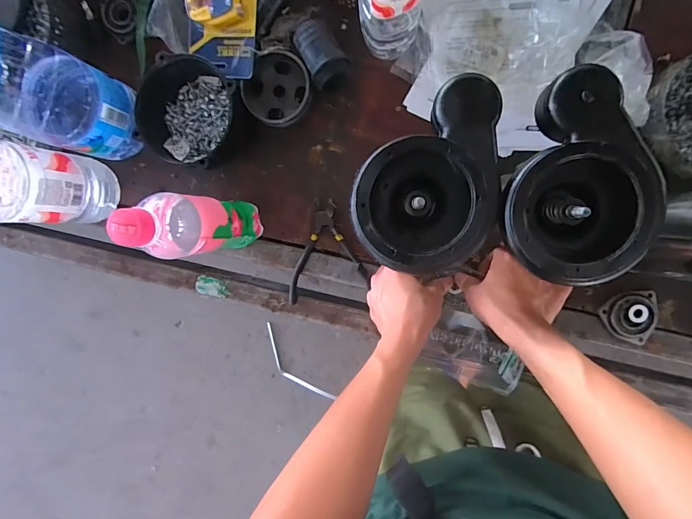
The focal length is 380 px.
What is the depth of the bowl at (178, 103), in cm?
48.3
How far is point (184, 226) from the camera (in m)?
0.38
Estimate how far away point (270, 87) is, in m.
0.46
